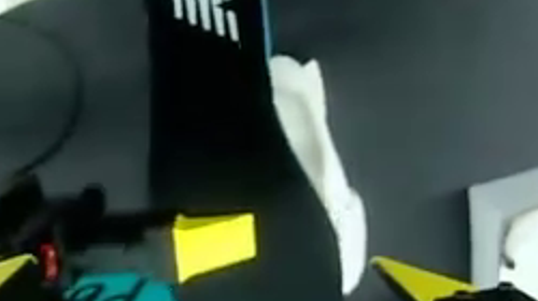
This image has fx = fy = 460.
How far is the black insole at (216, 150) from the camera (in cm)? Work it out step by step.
Real size ≈ 6.5 cm
Endpoints: (149, 169), (282, 132)
Apparent size = √((282 − 149)² + (169 − 132)²) = 138 px
Depth = focal length × real size ÷ apparent size = 460 × 6.5 ÷ 138 = 21.7 cm
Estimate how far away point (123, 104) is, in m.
0.555
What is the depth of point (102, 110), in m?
0.562
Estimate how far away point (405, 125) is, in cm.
49.1
